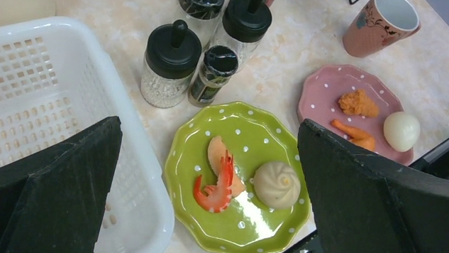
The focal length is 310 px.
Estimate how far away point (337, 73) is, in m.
0.51
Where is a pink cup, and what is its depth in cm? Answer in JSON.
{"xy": [386, 23], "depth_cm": 46.6}
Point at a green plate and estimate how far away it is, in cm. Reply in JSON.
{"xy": [252, 230], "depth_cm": 37.1}
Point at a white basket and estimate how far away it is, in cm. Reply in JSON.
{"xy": [10, 86], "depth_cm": 35.0}
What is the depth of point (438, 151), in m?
0.51
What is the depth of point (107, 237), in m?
0.33
